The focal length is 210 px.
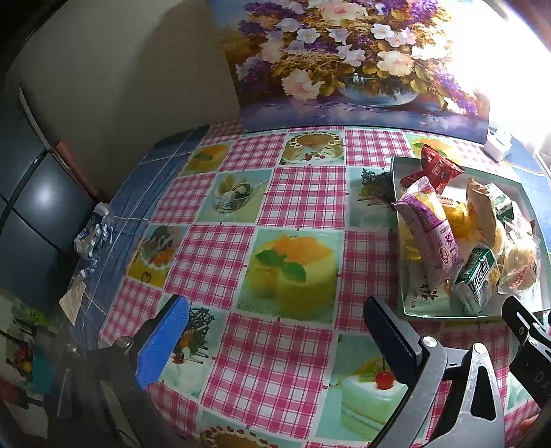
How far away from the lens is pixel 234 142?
1.512 feet

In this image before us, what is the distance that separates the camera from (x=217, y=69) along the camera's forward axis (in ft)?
1.42

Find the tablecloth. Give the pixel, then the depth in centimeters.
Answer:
(303, 196), 30.9 centimeters

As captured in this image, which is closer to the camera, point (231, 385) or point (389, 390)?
point (389, 390)

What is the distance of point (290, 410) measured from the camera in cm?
16.0

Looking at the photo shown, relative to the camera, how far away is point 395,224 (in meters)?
0.24

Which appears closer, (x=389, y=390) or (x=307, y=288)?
(x=389, y=390)

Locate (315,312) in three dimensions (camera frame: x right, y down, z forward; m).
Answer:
(0.044, 0.082, 0.216)

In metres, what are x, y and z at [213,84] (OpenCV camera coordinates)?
(-0.176, -0.437, 0.475)

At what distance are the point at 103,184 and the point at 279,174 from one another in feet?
4.57

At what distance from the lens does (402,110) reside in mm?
315

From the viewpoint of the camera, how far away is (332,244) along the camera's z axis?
25.4 cm

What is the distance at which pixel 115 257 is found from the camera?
36.6 centimetres

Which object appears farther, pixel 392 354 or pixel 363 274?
pixel 363 274

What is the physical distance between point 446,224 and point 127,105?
984mm

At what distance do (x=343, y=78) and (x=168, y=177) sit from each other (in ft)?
1.50

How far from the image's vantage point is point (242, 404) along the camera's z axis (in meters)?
0.17

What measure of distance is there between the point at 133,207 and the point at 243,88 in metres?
0.40
